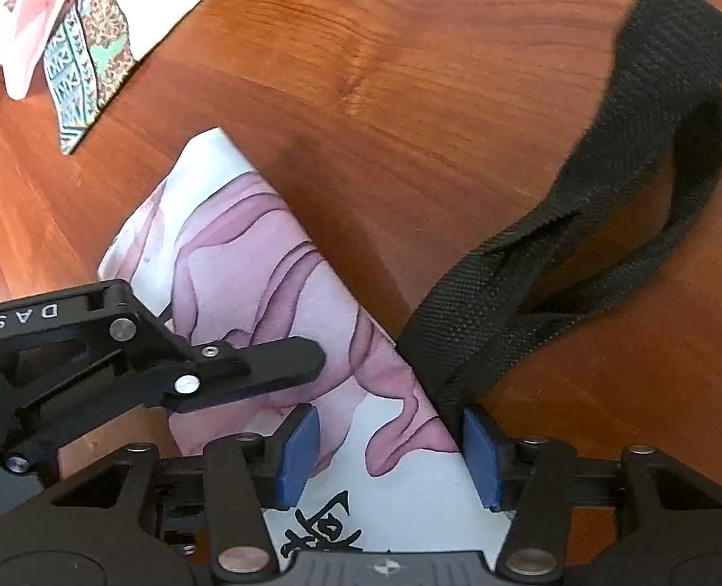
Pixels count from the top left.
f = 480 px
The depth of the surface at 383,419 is 13.9 cm.
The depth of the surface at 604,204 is 14.2 cm.
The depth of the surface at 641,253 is 13.7 cm.
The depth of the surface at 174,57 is 29.4 cm.
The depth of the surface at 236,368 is 15.2 cm.
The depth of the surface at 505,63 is 17.2 cm.
